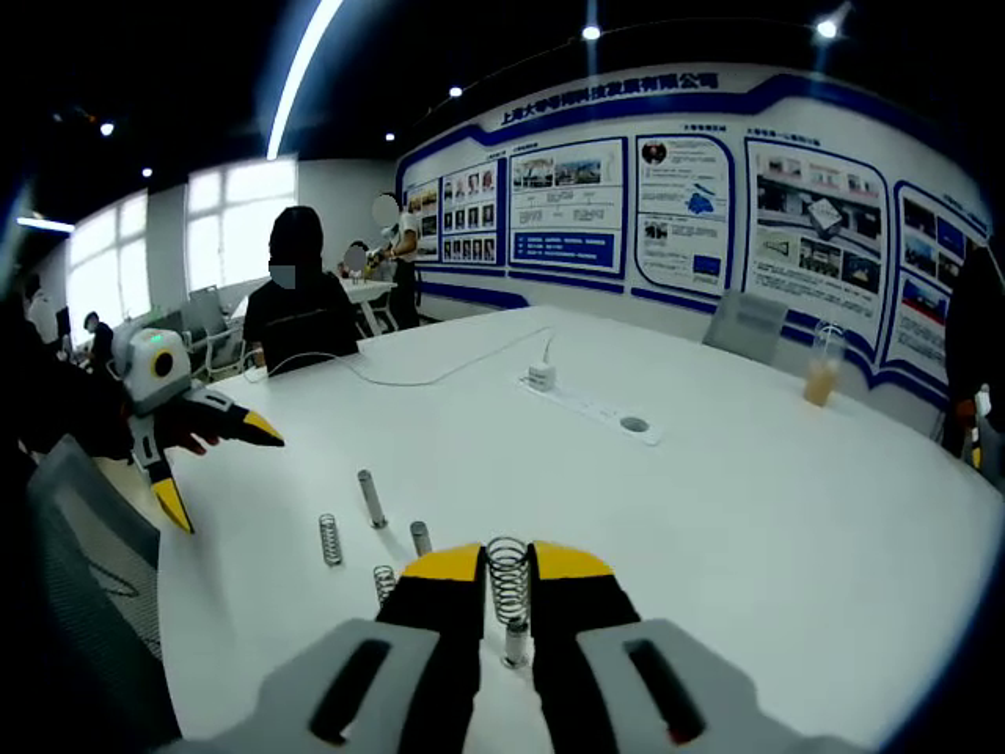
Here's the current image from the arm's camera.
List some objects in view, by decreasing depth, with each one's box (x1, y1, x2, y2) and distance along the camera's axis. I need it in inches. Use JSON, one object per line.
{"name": "gray chair", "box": [360, 294, 399, 338], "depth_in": 88.5}
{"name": "gray chair", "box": [702, 291, 788, 364], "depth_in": 49.6}
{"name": "black monitor", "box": [262, 309, 358, 375], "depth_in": 23.1}
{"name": "white power adapter", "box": [528, 361, 556, 393], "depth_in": 20.3}
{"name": "white power strip", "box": [517, 374, 663, 446], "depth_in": 17.3}
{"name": "metal cylinder", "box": [358, 470, 388, 529], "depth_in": 9.5}
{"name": "metal cylinder", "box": [410, 522, 432, 558], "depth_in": 7.7}
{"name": "metal cylinder", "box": [502, 619, 529, 669], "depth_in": 5.2}

